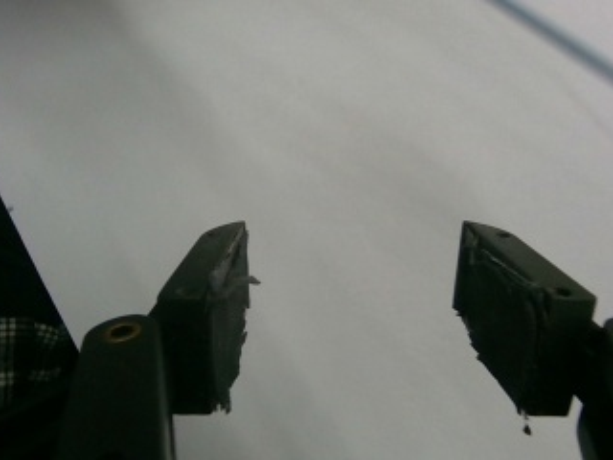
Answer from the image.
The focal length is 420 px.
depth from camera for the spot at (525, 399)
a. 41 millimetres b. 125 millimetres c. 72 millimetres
c
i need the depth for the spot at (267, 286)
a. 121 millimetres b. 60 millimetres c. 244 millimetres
c
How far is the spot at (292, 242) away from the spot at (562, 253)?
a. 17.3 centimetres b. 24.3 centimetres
a
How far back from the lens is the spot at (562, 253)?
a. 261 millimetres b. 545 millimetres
a
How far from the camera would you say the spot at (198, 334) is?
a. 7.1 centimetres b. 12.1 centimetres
a
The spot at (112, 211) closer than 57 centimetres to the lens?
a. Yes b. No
a
